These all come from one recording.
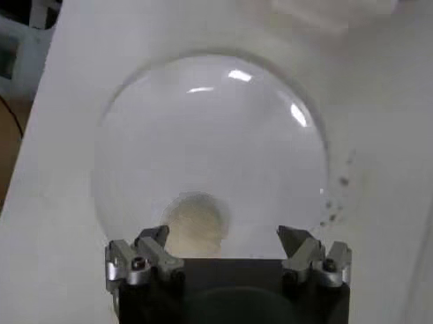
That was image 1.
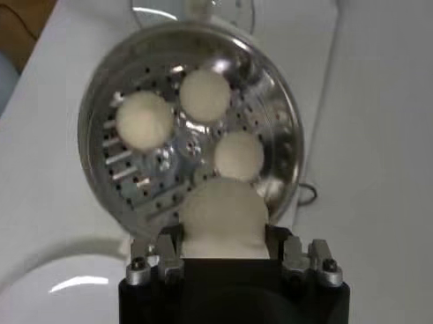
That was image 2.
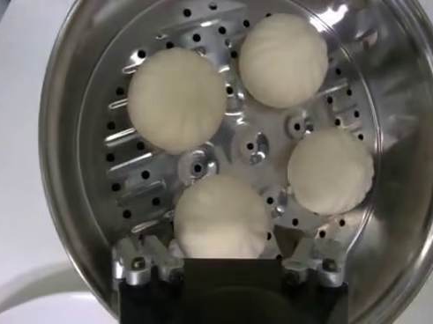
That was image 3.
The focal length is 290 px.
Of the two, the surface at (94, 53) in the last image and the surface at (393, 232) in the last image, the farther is the surface at (393, 232) in the last image.
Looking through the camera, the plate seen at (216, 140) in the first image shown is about 39.3 cm away.
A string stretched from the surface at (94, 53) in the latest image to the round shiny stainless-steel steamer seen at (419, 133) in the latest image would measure 26.4 cm.
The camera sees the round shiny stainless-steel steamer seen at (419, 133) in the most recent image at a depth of 24.4 cm.
